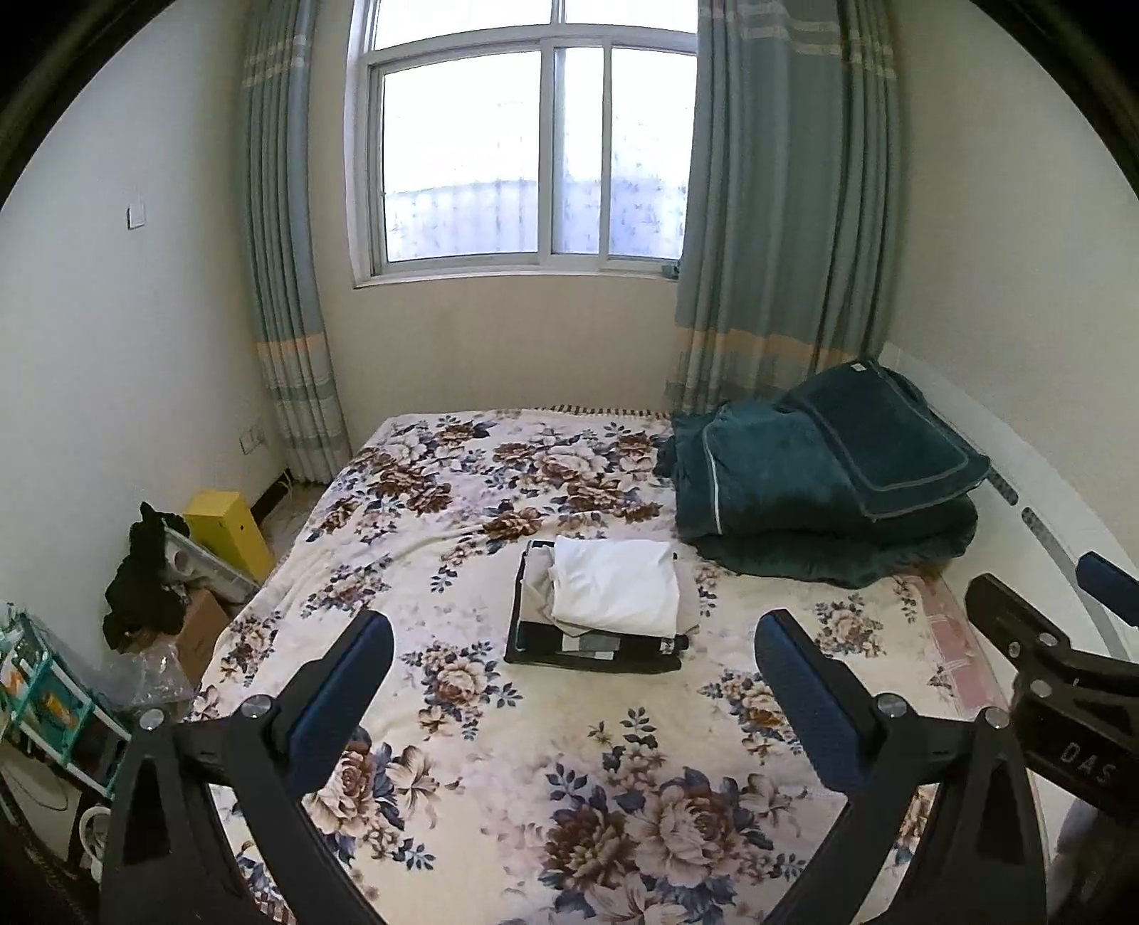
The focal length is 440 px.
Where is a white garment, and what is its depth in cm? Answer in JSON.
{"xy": [618, 585], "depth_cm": 72.3}
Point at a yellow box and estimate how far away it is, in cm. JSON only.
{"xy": [219, 518], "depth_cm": 126.2}
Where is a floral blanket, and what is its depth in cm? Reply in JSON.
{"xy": [488, 791], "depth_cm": 56.0}
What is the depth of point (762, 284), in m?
1.412
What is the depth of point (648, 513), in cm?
114.2
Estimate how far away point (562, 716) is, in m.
0.688
